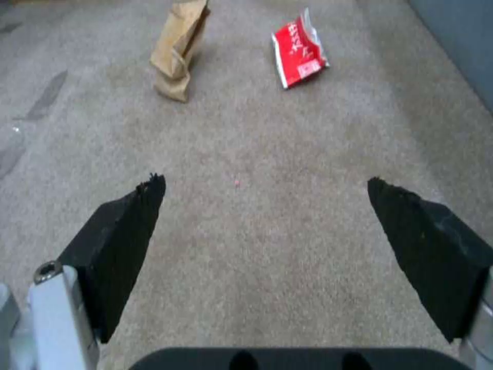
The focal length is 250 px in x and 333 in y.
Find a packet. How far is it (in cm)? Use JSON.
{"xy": [299, 49], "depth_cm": 49.9}
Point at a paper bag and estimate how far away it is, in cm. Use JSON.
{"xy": [179, 49], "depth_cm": 44.7}
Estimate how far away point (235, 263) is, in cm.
28.9
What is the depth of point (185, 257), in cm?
29.7
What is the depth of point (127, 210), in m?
0.090
